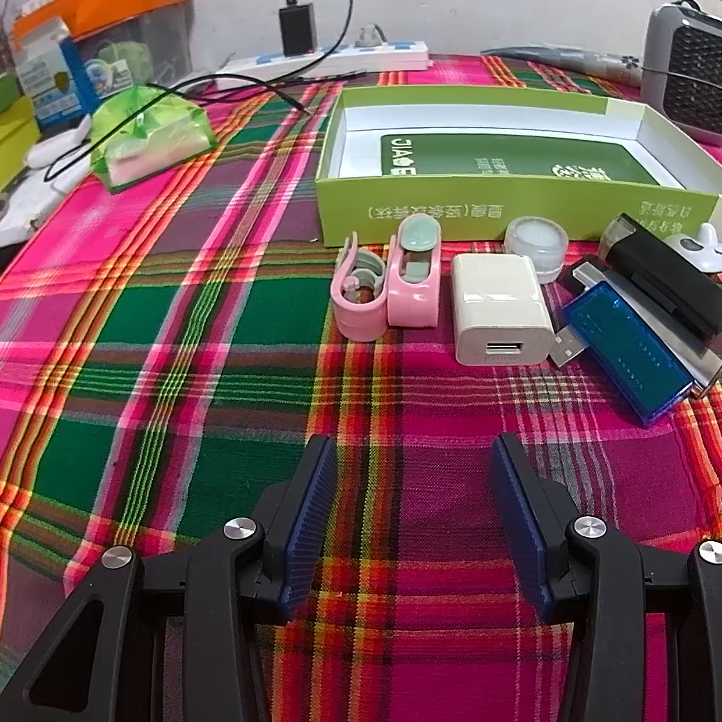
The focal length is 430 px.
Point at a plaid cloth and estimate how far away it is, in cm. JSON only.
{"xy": [135, 351], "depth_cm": 15.5}
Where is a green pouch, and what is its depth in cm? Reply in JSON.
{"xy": [149, 138], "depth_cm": 23.8}
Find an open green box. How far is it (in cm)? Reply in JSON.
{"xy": [523, 211], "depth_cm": 18.2}
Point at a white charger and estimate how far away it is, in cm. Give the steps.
Position in the image: (499, 308)
Edges: (452, 311), (548, 307)
Size in pixels = √((548 − 452)² + (311 − 307)²) = 96 px
Physical size ≈ 3.3 cm
Distance from the camera = focal length × physical size / size in pixels = 430 × 3.3 / 96 = 14.8 cm
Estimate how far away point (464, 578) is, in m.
0.10
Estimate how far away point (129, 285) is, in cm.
18.3
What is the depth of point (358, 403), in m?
0.14
